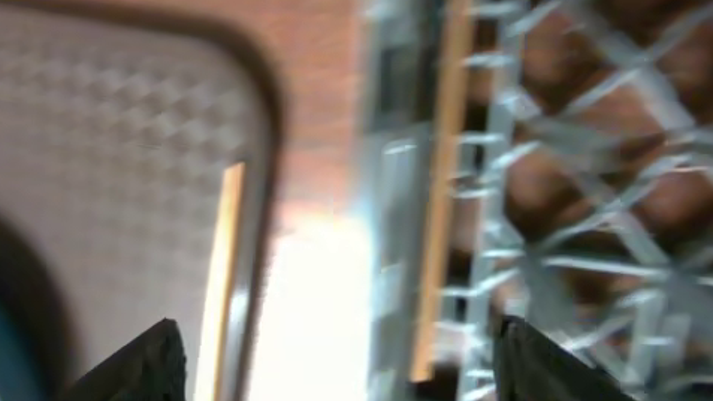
1. What is the depth value of pixel [195, 240], in inches? A rough figure will do. Tell me briefly.
The depth is 10in.
2. In terms of distance to the camera, which is greater: pixel [293, 270] or pixel [387, 69]? Tell me briefly.
Pixel [293, 270] is further away.
3. What is the distance between the camera and pixel [102, 196], in inches? A rough figure will do. Tell me briefly.
Estimated at 10in.
4. What's the z-distance of pixel [195, 44] from the camera, in inches? A rough figure will do. Tell me briefly.
Roughly 9in from the viewpoint.
